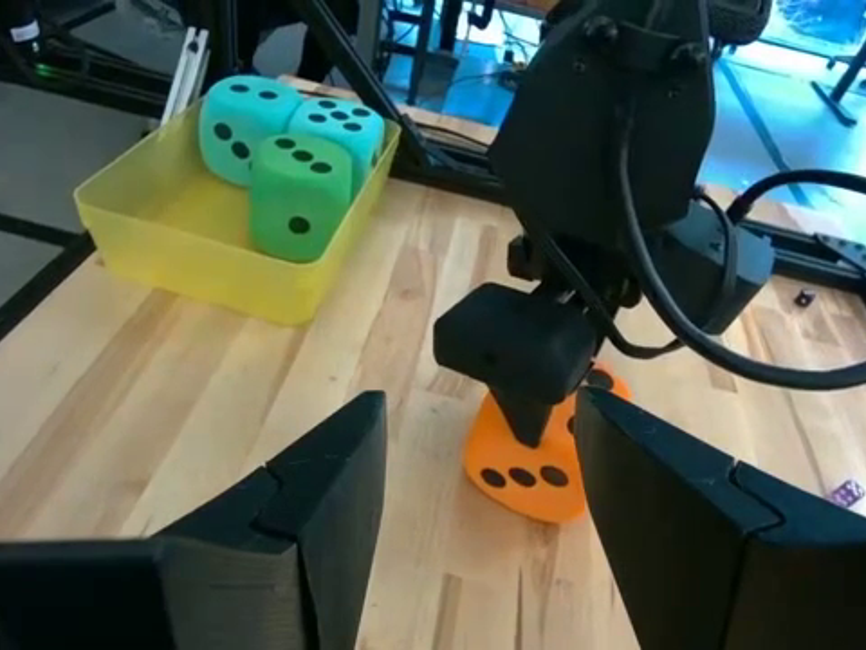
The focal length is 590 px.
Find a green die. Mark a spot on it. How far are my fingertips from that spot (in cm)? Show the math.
Where the fingertips would meet: at (493, 424), depth ≈ 10.9 cm
Green die: at (302, 165), depth ≈ 45.6 cm
Ahead = object depth - fingertip depth = 45.6 - 10.9 = 34.7 cm
Right of the fingertips ≈ -11.5 cm
Down from the fingertips ≈ -14.2 cm
Total distance = √(ahead² + right² + down²) = √(34.7² + (-11.5)² + (-14.2)²) = 39.2 cm
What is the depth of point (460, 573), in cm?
33.2
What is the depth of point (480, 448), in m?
0.341
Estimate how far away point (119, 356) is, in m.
0.398
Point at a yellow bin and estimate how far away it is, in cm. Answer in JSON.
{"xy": [154, 177], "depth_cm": 50.1}
